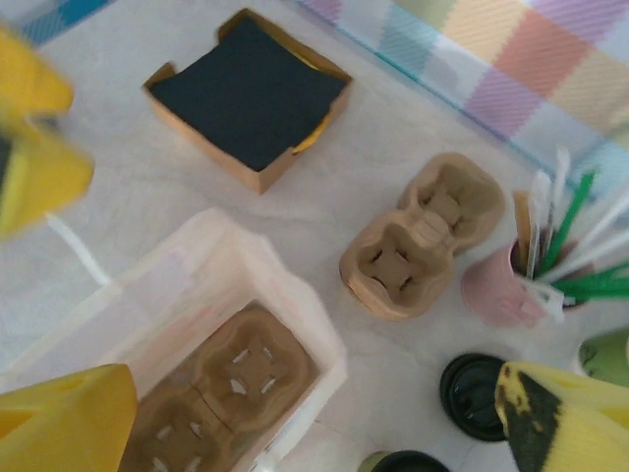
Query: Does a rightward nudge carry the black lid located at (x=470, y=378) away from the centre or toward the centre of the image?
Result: away from the centre
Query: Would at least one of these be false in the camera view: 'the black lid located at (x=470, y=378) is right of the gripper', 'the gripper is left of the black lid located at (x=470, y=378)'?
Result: no
